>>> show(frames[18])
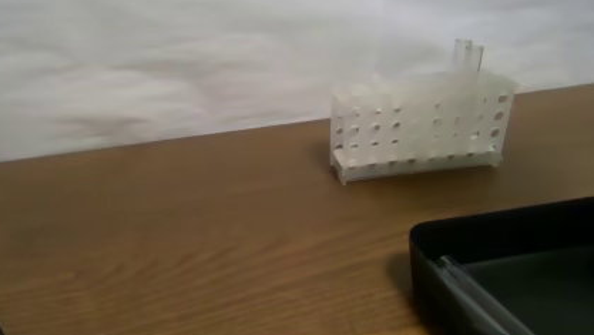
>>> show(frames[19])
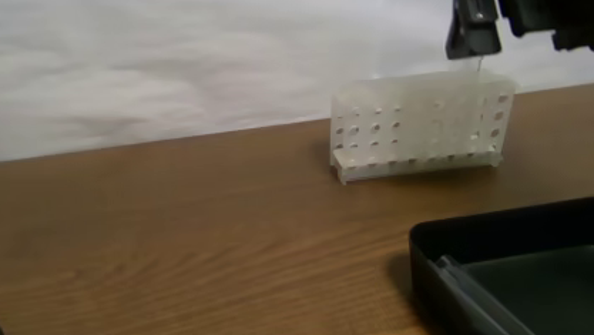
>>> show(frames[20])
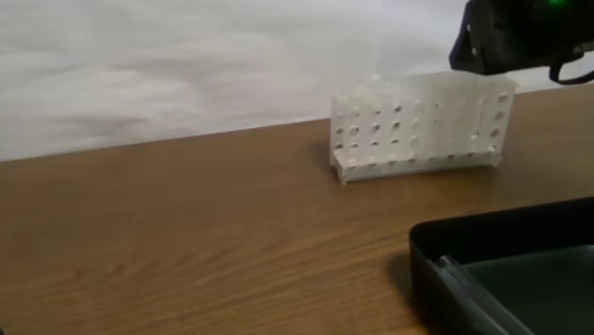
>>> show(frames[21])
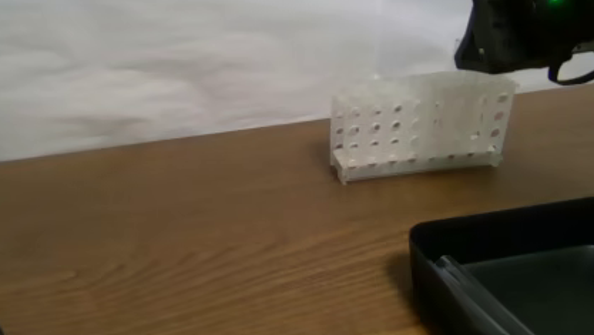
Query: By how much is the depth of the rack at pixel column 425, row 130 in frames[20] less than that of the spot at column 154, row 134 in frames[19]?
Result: 0.113 metres.
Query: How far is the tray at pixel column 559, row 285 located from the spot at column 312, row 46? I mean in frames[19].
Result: Approximately 0.392 metres.
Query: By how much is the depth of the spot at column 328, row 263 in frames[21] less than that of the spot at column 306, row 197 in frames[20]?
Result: 0.095 metres.
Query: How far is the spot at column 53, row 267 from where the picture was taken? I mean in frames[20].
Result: Approximately 0.383 metres.
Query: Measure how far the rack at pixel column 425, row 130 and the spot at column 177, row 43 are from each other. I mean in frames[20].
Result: Approximately 0.311 metres.
